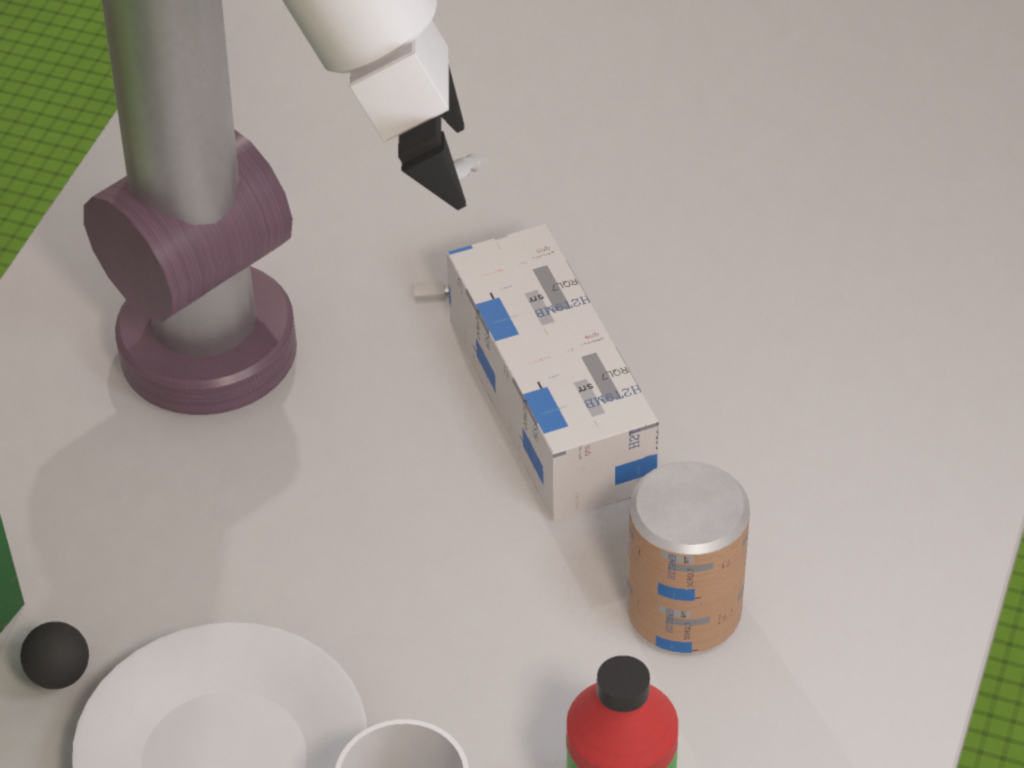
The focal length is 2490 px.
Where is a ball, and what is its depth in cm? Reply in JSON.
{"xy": [54, 655], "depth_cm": 155.1}
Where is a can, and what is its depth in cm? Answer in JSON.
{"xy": [687, 556], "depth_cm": 151.1}
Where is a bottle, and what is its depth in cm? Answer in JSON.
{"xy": [622, 721], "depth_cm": 140.0}
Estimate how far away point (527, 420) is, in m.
1.651
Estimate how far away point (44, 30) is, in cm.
337.8
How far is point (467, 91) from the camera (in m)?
1.958
